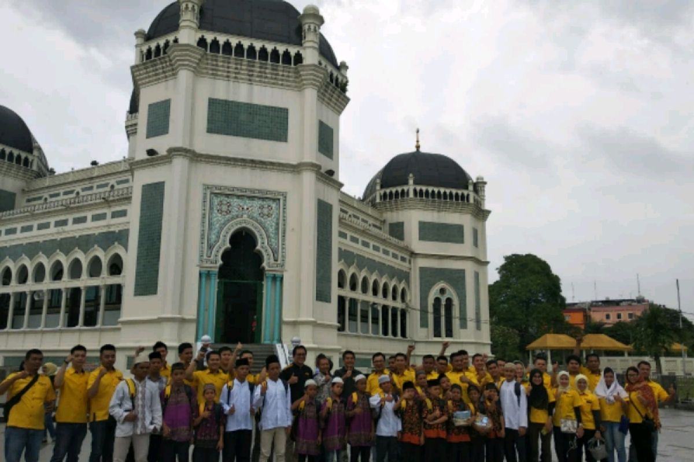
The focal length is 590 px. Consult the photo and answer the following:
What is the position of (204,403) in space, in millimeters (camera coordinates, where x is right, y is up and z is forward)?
(-1890, -2296, 7797)

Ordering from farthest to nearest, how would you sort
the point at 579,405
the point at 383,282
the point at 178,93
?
the point at 383,282, the point at 178,93, the point at 579,405

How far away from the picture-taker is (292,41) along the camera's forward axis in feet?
71.4

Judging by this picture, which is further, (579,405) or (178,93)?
(178,93)

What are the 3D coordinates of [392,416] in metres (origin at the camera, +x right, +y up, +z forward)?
(0.67, -2.72, 8.62)

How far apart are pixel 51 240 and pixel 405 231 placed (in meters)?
18.3

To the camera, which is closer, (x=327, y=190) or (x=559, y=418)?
(x=559, y=418)

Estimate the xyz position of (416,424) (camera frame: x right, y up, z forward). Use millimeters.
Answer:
(1000, -2807, 8508)

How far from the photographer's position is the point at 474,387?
8.80m

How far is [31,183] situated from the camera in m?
29.7

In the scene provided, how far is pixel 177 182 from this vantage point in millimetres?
19188

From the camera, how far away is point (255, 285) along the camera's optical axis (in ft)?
66.8

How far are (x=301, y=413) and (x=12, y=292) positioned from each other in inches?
830

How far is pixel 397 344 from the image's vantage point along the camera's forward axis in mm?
30891

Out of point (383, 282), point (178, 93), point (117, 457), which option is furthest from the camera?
point (383, 282)

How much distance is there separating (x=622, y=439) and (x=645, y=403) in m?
0.73

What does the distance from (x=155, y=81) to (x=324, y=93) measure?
239 inches

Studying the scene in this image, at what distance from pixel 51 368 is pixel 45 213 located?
17875 millimetres

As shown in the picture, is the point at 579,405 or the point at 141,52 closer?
the point at 579,405

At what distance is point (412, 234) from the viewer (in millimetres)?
33562

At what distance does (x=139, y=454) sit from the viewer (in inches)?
293

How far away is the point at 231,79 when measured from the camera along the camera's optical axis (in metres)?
20.6

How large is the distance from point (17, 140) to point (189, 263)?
54.9ft
